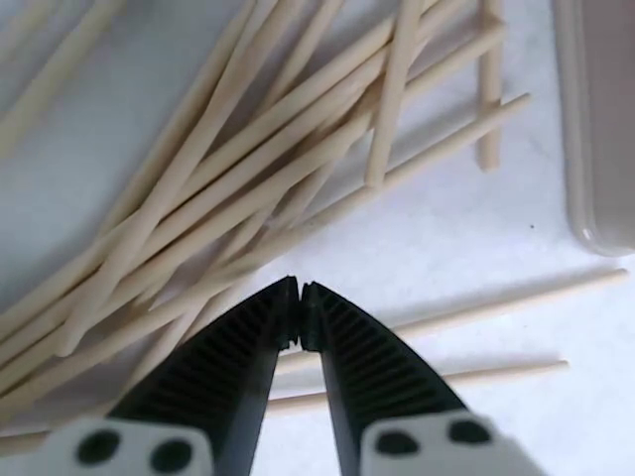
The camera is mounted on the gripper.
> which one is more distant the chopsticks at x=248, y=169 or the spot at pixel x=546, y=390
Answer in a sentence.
Checking the chopsticks at x=248, y=169 against the spot at pixel x=546, y=390, the farther from the camera turns out to be the spot at pixel x=546, y=390.
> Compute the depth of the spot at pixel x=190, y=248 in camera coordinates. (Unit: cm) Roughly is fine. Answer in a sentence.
The estimated depth of the spot at pixel x=190, y=248 from the camera is 13 cm.
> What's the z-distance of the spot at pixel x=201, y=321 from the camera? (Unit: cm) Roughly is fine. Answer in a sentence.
The spot at pixel x=201, y=321 lies at roughly 14 cm from the camera.
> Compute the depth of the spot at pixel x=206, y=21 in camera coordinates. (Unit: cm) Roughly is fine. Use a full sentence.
The distance between the camera and the spot at pixel x=206, y=21 comes out to 13 cm.
